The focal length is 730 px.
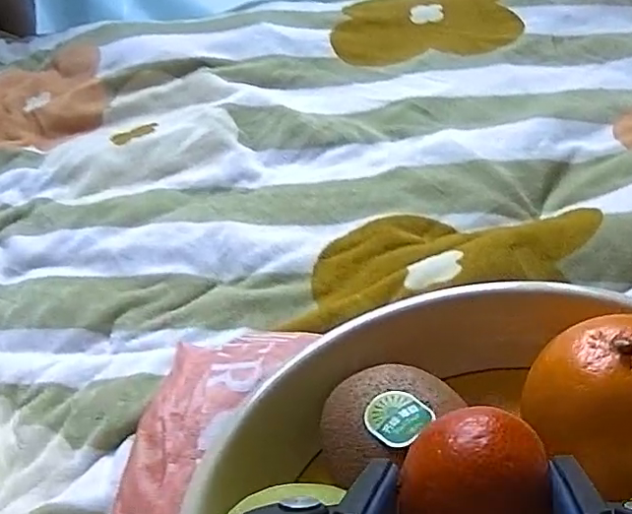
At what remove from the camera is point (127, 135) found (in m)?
0.90

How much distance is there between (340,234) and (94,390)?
26.5 centimetres

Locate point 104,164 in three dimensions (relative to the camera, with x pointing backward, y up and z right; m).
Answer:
(-0.864, 0.112, -0.259)

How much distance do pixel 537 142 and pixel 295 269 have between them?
288 mm

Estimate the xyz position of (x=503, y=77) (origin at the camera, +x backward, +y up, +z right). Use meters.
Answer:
(-0.849, 0.220, 0.220)

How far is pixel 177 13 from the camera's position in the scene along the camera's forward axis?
4.790 ft

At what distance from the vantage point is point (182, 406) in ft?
0.93

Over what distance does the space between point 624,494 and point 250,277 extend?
50.3cm

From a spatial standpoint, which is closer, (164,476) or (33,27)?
(164,476)

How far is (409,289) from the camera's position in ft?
1.90

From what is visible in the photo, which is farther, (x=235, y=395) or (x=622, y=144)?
(x=622, y=144)

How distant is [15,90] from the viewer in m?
1.08

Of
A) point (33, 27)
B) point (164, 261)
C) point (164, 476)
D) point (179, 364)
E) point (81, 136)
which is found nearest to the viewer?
point (164, 476)

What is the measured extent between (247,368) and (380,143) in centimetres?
53.6

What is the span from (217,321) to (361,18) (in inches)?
22.52

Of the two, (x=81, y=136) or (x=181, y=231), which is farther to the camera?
(x=81, y=136)

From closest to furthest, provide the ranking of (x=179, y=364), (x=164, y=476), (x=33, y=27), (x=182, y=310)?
(x=164, y=476) < (x=179, y=364) < (x=182, y=310) < (x=33, y=27)

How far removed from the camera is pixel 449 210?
26.98 inches

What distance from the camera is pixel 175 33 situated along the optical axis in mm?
1067

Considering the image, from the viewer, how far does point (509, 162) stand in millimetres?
716

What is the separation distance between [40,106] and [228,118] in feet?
1.16

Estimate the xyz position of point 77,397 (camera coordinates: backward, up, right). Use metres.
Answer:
(-0.587, -0.112, -0.204)

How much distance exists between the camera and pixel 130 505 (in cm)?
24.7
